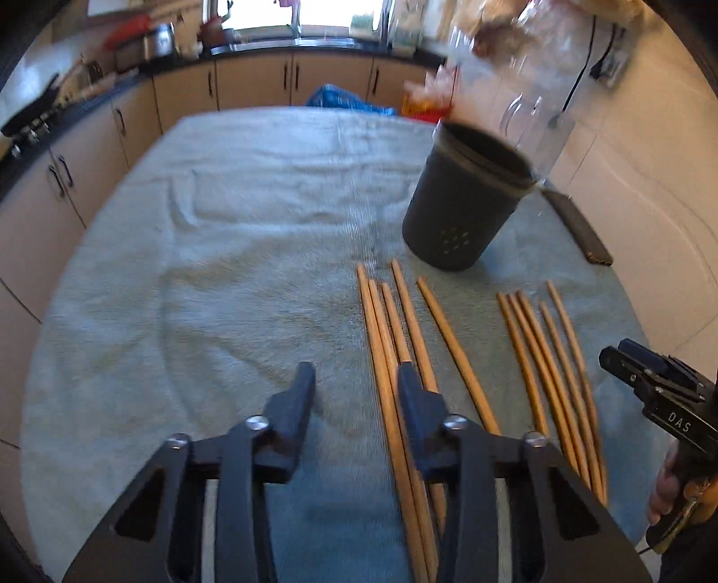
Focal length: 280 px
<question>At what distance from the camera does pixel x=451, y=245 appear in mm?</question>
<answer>The depth is 197 millimetres.</answer>
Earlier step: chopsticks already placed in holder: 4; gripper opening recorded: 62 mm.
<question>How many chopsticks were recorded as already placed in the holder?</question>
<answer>The earlier step recorded 4 chopsticks as already placed in the holder.</answer>
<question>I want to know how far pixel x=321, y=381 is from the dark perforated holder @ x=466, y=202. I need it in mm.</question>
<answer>I'd say 146 millimetres.</answer>
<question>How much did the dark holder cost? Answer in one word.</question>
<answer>Unknown</answer>
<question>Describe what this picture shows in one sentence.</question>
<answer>A gripper reaches over a cloth-covered table in a kitchen, where wooden chopsticks lie near a dark holder with small holes, and a second gripper is held at the right.</answer>
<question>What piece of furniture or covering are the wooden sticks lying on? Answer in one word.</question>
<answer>Tablecloth</answer>
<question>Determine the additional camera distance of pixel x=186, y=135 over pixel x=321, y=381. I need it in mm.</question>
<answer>Just about 156 millimetres.</answer>
